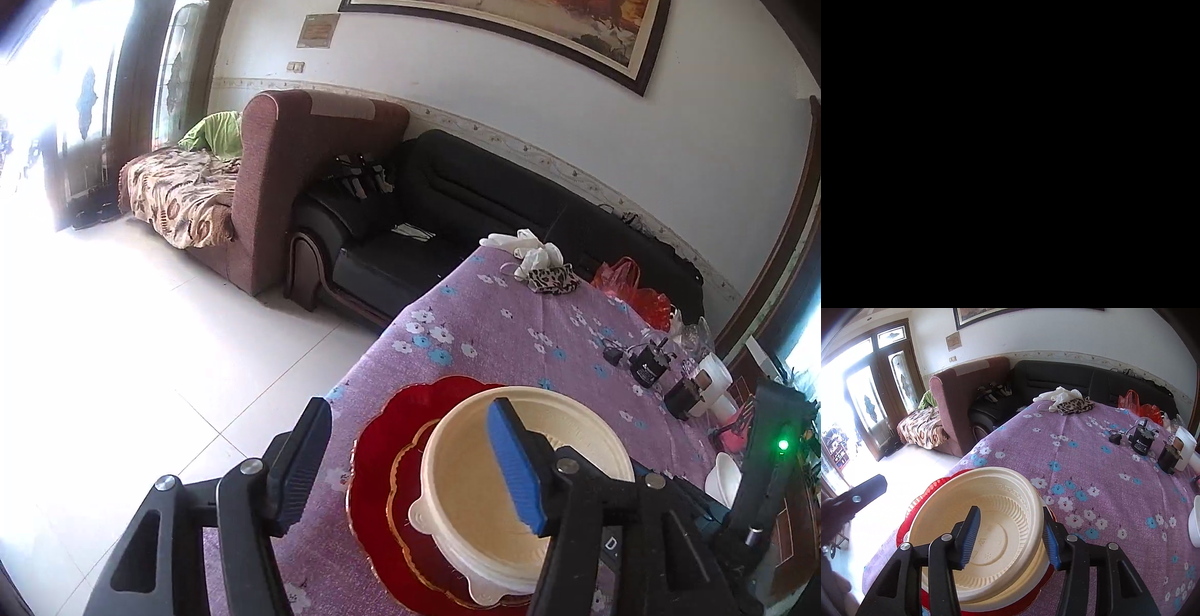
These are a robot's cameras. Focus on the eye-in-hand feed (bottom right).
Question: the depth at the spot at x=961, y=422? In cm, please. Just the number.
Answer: 121.4

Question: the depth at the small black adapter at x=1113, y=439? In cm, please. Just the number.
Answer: 28.6

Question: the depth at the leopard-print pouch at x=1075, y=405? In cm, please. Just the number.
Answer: 41.4

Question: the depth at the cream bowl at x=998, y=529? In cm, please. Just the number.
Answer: 15.4

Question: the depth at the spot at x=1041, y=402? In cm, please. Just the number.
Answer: 48.0

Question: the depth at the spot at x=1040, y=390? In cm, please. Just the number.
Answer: 124.4

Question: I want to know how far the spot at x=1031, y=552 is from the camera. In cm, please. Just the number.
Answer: 8.6

